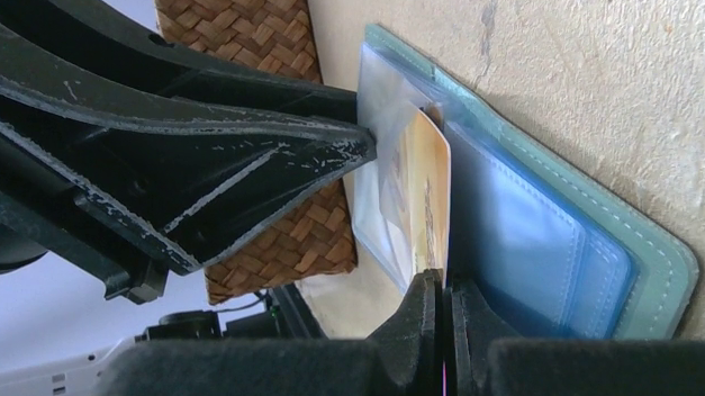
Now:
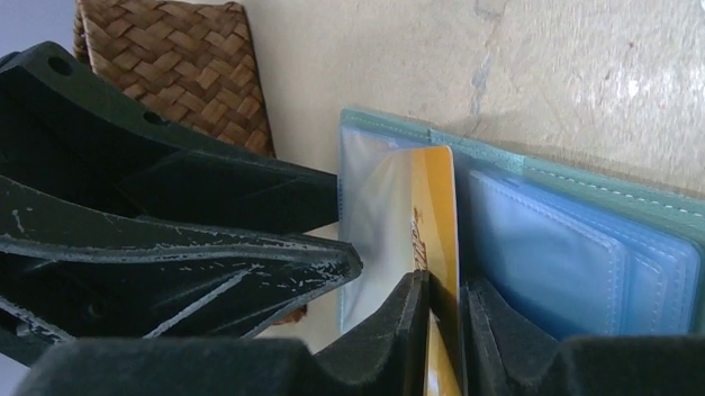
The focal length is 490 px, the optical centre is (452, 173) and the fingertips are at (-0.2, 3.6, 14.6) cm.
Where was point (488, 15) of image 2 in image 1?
out of view
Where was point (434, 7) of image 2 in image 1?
out of view
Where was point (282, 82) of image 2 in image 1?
[330, 36]
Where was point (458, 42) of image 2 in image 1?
out of view
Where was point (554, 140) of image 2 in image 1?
[558, 80]
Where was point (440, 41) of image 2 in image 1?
out of view
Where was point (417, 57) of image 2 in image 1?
out of view
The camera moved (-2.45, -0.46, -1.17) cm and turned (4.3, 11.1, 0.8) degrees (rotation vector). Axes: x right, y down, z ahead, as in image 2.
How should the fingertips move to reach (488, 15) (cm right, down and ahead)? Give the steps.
Same point in image 1: out of view, so can't triangulate
Estimated depth ≈ 13.9 cm
Right of the camera = (x - centre x) × depth / focal length = (488 - 452) × 13.9 / 490 = 1.0 cm
Down from the camera = (y - centre y) × depth / focal length = (15 - 173) × 13.9 / 490 = -4.5 cm
Offset = (right, down, depth) - fingertips = (1.0, -4.5, 13.9) - (-0.2, 3.6, 14.6) = (1.2, -8.1, -0.7) cm
Between the fingers? no
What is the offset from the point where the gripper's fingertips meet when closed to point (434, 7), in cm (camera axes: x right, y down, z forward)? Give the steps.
Same point in image 1: out of view, so can't triangulate
Estimated depth ≈ 15.6 cm
Right of the camera = (x - centre x) × depth / focal length = (434 - 452) × 15.6 / 490 = -0.6 cm
Down from the camera = (y - centre y) × depth / focal length = (7 - 173) × 15.6 / 490 = -5.3 cm
Offset = (right, down, depth) - fingertips = (-0.6, -5.3, 15.6) - (-0.2, 3.6, 14.6) = (-0.4, -8.9, 1.0) cm
Between the fingers? no
